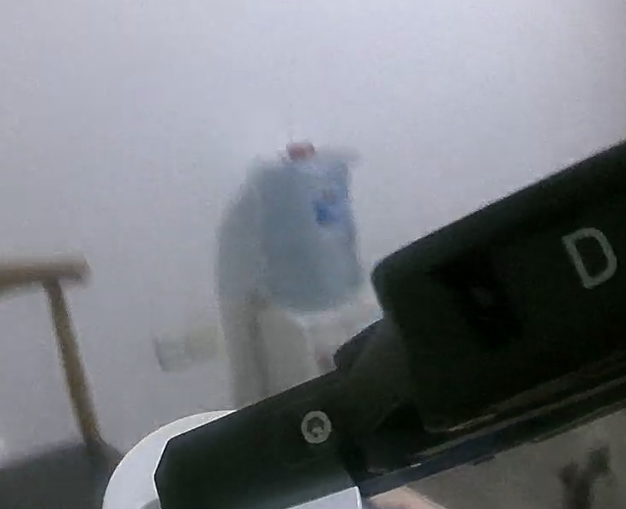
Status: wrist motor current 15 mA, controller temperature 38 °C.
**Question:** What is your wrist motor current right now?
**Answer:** 15 mA

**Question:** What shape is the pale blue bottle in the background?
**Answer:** It looks roughly cylindrical, like a big rounded jug.

**Question:** So how far away from us is the surface at x=442, y=38 in this picture, in meters?
**Answer:** approximately 2.05 m

**Question:** Which one is closer up, the surface at x=296, y=137 or the surface at x=123, y=82?
**Answer:** the surface at x=123, y=82

**Question:** Which one is closer to the lens, the white wall at pixel x=62, y=29 or the surface at x=349, y=133, in this image?
**Answer:** the white wall at pixel x=62, y=29

**Question:** Please tell me whether the surface at x=233, y=443 or the surface at x=130, y=319 is farther from the camera.
**Answer:** the surface at x=130, y=319

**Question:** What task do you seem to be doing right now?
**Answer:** Unclear from this view

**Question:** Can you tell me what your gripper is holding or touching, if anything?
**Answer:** My view doesn't clearly show whether the gripper is holding or touching anything.

